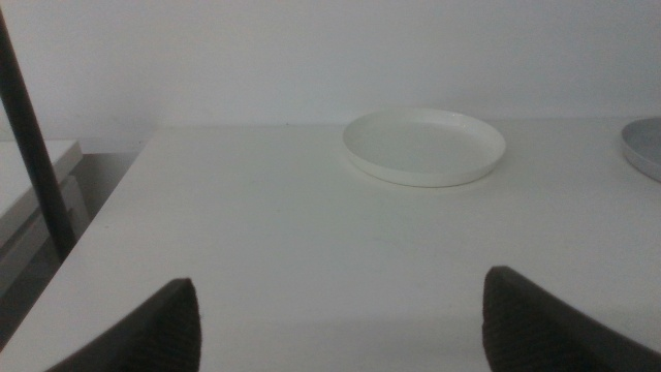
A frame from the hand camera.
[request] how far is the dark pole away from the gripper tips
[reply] roughly 38.1 cm
